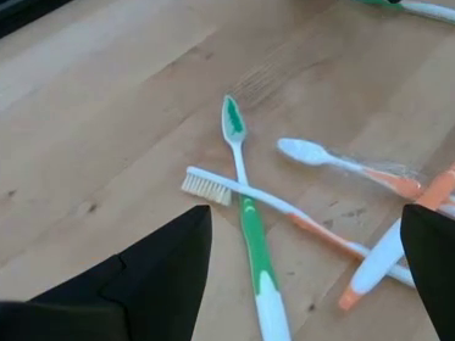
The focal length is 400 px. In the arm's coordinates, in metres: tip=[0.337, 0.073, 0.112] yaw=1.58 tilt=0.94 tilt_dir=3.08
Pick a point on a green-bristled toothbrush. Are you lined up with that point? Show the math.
Green-bristled toothbrush: at (271, 311)
Spot straight below the gripper: (266, 307)
Offset right in the image ≈ 0.003 m
Offset up in the image ≈ -0.001 m
Image right, in the arm's axes = (cos(yaw), sin(yaw)) = (cos(1.58), sin(1.58)) = (-0.009, 1.000)
Image up, in the arm's axes = (-sin(yaw), cos(yaw)) = (-1.000, -0.009)
Move = offset right · image right + offset up · image up = 0.003 · (-0.009, 1.000) + (-0.001) · (-1.000, -0.009) = (0.001, 0.003) m
New position = tip + move = (0.337, 0.073) + (0.001, 0.003) = (0.338, 0.076) m
Length of the move = √(0.001² + 0.003²) = 0.003 m
Lined up (within 0.02 m)? 0.003 < 0.02, so yes
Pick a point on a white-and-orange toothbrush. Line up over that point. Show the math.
White-and-orange toothbrush: at (206, 185)
Spot straight below the gripper: (266, 307)
Offset right in the image ≈ -0.036 m
Offset up in the image ≈ 0.071 m
Image right, in the arm's axes = (cos(yaw), sin(yaw)) = (cos(1.58), sin(1.58)) = (-0.009, 1.000)
Image up, in the arm's axes = (-sin(yaw), cos(yaw)) = (-1.000, -0.009)
Move = offset right · image right + offset up · image up = -0.036 · (-0.009, 1.000) + 0.071 · (-1.000, -0.009) = (-0.071, -0.037) m
New position = tip + move = (0.337, 0.073) + (-0.071, -0.037) = (0.266, 0.036) m
Length of the move = √((-0.071)² + (-0.037)²) = 0.080 m
Lined up before moving (within 0.02 m)? 0.080 ≥ 0.02, so no
